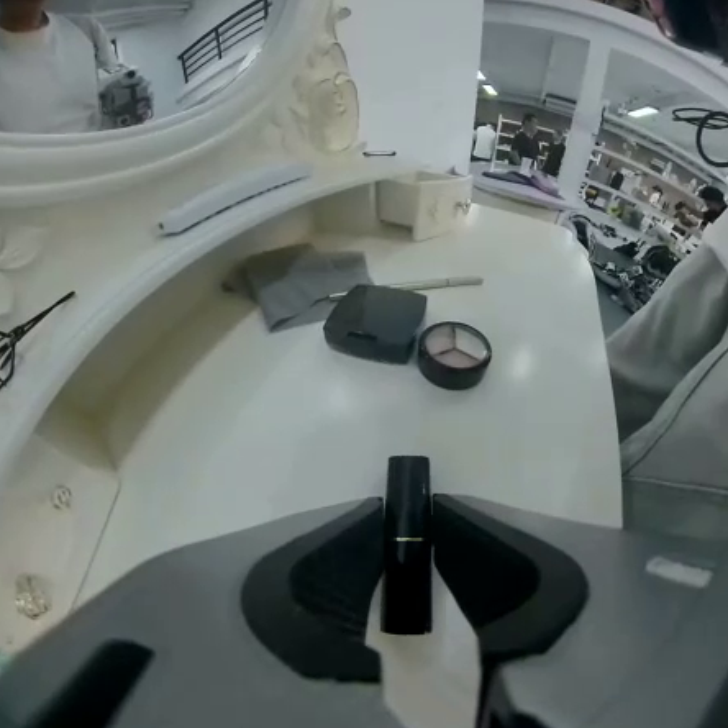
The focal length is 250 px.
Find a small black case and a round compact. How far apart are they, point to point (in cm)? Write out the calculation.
Small black case: at (373, 323), depth: about 17.2 cm
Round compact: at (453, 350), depth: about 16.2 cm
Gap across the image: about 5.8 cm
Depth gap = 17.2 - 16.2 = 1.0 cm
Straight-line distance = sqrt(gap across the image^2 + depth gap^2) = sqrt(5.8^2 + 1.0^2) = 5.9 cm
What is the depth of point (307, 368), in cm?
17.2
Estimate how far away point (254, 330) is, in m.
0.20
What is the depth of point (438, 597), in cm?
10.4
